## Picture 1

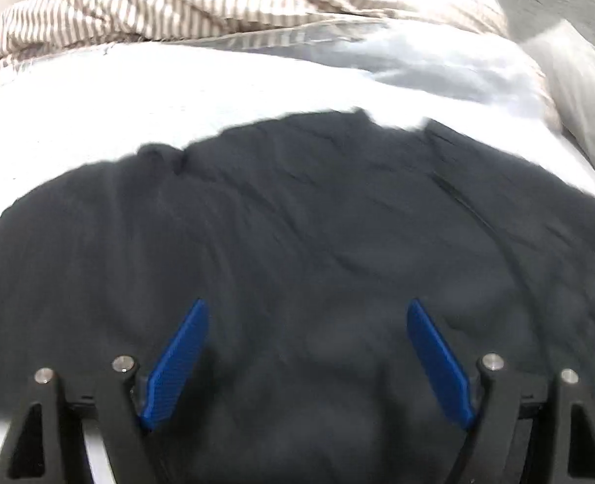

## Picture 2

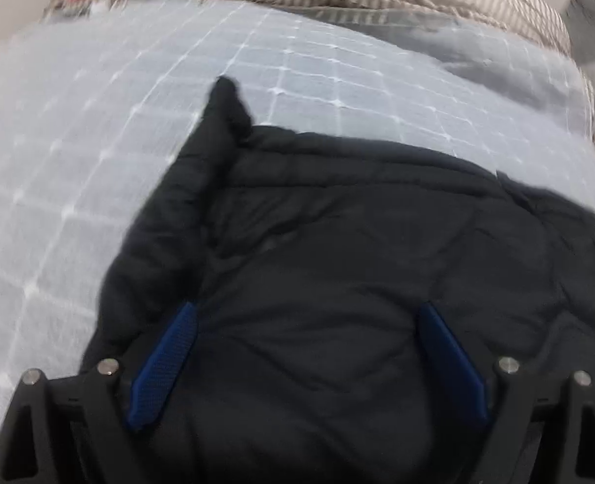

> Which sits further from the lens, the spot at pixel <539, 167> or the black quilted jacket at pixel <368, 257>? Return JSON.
{"result": "spot at pixel <539, 167>"}
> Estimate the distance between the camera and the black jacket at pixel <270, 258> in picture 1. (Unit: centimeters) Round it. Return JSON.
{"result_cm": 18}
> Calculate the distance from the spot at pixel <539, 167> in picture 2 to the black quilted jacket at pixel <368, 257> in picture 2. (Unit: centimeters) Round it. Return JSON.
{"result_cm": 45}
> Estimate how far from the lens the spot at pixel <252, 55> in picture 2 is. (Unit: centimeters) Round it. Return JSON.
{"result_cm": 36}
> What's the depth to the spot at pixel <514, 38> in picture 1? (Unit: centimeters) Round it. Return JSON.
{"result_cm": 70}
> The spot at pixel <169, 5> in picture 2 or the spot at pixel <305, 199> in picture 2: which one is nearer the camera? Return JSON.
{"result": "spot at pixel <305, 199> in picture 2"}
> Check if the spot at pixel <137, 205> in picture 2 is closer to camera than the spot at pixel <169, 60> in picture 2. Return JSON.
{"result": true}
